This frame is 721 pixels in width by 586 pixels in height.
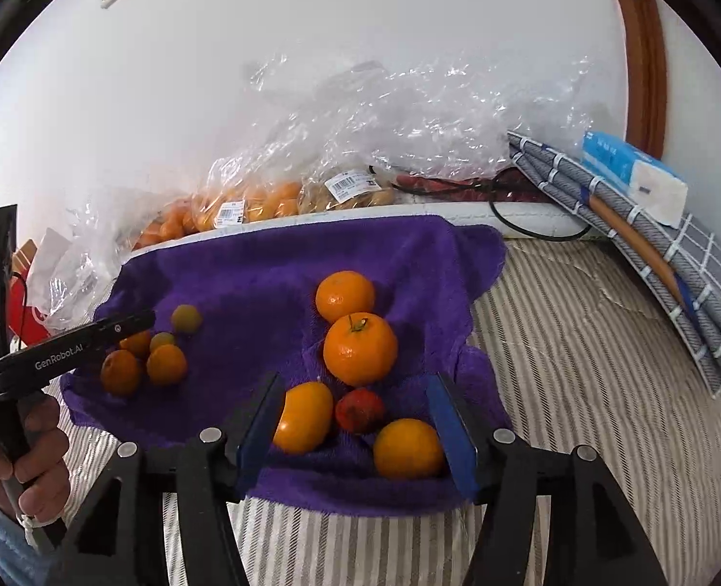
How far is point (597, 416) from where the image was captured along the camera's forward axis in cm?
12.6

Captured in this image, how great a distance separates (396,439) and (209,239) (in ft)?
0.882

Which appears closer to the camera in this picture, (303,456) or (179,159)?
(303,456)

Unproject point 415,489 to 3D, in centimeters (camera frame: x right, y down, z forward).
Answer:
(2.3, 7.9, 10.0)

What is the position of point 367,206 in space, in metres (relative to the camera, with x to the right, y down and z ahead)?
(0.007, -0.088, 0.296)

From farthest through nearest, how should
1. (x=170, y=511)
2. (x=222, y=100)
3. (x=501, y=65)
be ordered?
(x=222, y=100) → (x=501, y=65) → (x=170, y=511)

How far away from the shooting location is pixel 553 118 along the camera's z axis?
0.282 metres

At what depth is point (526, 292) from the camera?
20.8 cm

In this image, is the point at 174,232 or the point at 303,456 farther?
the point at 174,232

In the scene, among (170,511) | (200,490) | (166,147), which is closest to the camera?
(200,490)

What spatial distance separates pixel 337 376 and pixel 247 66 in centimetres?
40.8

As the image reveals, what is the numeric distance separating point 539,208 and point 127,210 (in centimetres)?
50.0

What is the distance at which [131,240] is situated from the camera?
1.031 ft

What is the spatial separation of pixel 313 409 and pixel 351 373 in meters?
0.029

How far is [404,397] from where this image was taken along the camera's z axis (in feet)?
0.513

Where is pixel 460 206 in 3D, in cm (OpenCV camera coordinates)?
(9.2, -8.0, 25.5)

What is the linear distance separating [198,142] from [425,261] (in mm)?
395

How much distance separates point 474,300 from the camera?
0.212 meters

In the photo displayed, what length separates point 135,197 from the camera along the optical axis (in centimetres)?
31.7

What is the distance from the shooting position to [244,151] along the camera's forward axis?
1.193 ft

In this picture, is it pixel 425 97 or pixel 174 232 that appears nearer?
pixel 425 97

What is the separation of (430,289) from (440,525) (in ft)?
0.487

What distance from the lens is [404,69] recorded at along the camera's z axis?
1.000ft
